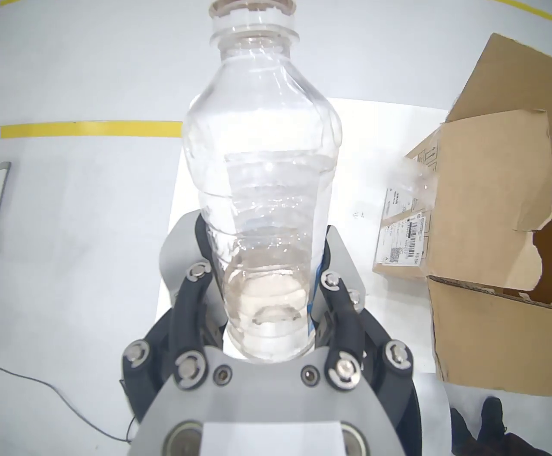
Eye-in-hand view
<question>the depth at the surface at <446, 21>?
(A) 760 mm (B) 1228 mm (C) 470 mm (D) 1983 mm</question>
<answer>B</answer>
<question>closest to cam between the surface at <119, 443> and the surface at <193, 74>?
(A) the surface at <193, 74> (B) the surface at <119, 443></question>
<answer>B</answer>
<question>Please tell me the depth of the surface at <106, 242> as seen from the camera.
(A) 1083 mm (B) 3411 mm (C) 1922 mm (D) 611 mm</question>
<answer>A</answer>
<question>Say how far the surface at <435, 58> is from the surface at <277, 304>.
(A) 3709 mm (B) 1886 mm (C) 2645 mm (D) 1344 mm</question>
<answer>B</answer>
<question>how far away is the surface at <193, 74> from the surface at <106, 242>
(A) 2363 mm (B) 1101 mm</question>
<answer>B</answer>
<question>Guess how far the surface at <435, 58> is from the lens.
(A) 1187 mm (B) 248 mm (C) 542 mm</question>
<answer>A</answer>
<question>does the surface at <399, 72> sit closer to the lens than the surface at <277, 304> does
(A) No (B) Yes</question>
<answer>A</answer>
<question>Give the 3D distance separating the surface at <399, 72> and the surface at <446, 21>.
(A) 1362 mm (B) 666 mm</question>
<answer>B</answer>
